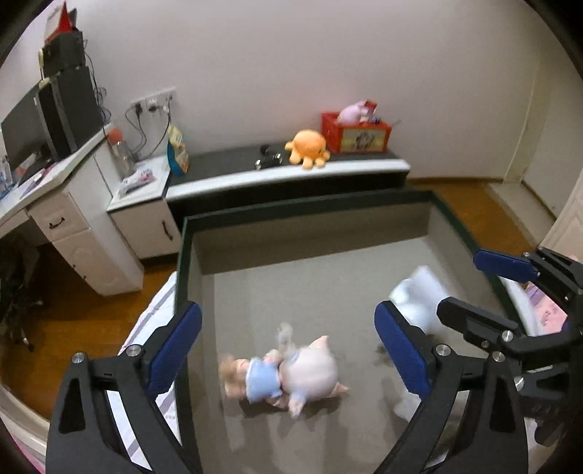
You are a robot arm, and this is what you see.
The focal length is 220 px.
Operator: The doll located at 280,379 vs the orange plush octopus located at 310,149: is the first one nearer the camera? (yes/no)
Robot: Yes
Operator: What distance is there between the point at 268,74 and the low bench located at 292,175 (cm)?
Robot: 54 cm
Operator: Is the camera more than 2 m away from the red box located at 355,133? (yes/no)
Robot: No
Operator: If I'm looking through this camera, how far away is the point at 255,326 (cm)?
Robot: 18 cm
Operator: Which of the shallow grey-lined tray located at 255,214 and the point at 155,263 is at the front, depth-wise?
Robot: The shallow grey-lined tray located at 255,214
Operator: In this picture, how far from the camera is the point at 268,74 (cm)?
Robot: 86 cm
